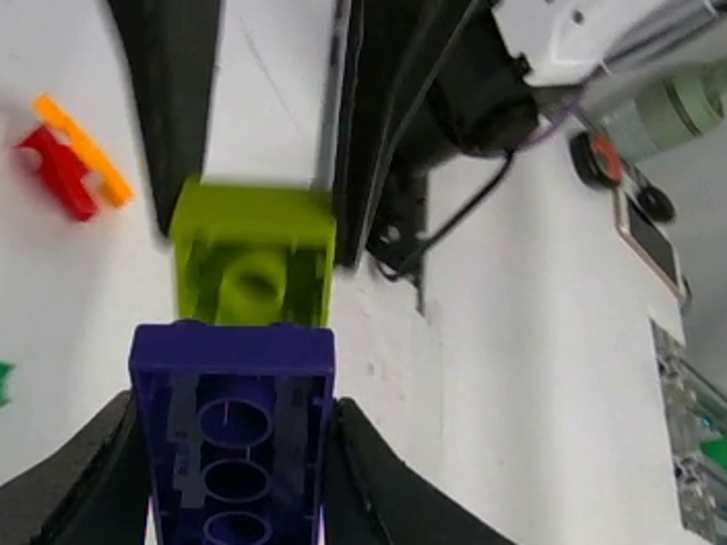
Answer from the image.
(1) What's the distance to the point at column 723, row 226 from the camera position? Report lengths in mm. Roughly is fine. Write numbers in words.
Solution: one thousand three hundred sixteen millimetres
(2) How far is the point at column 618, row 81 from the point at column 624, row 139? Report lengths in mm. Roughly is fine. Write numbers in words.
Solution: seventy-two millimetres
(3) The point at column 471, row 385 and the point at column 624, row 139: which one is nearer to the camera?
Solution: the point at column 471, row 385
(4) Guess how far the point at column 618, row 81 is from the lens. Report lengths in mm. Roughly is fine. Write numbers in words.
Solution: one thousand fifty-one millimetres
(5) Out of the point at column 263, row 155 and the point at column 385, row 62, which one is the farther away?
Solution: the point at column 263, row 155
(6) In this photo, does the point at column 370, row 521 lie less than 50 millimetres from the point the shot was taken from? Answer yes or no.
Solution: no
